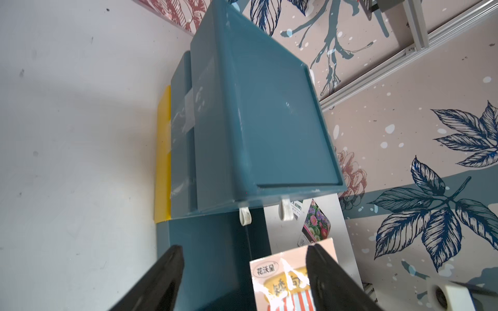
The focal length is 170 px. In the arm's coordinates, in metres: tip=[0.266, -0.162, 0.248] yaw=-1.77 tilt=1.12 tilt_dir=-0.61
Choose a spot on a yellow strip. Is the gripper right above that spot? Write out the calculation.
Yellow strip: at (163, 191)
Where the gripper would land: (143, 253)
Error right in the picture ~ -0.005 m, after correcting for the viewing angle (in raw pixels, the point is right of the landing spot)
Error up in the picture ~ 0.074 m
Picture right, in the arm's axes = (cos(yaw), sin(yaw)) = (cos(-1.77), sin(-1.77)) = (-0.198, -0.980)
Picture up, in the arm's axes = (-sin(yaw), cos(yaw)) = (0.980, -0.198)
Move = error right * picture right + error up * picture up = -0.005 * (-0.198, -0.980) + 0.074 * (0.980, -0.198) = (0.074, -0.010) m
New position = tip + move = (0.266, -0.162) + (0.074, -0.010) = (0.340, -0.172) m
Length of the move = sqrt(0.074**2 + (-0.010)**2) = 0.075 m
Lined up (within 0.02 m)? 0.075 >= 0.02, so no
